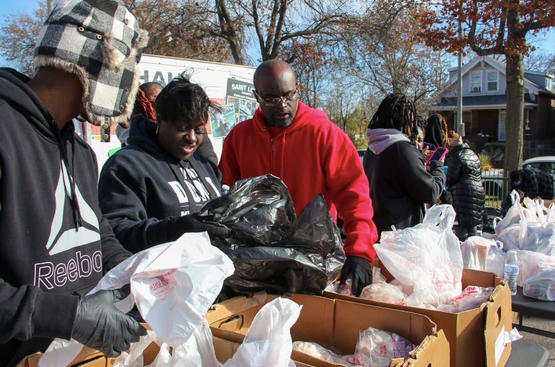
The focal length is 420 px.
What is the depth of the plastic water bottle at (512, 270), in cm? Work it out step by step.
Opposite edges: (513, 250), (511, 295)
Physical size ≈ 25.9 cm
Size in the image = √((513 - 511)² + (295 - 250)²) = 45 px
Distance = focal length · physical size / size in the image = 420 · 25.9 / 45 = 241.7 cm
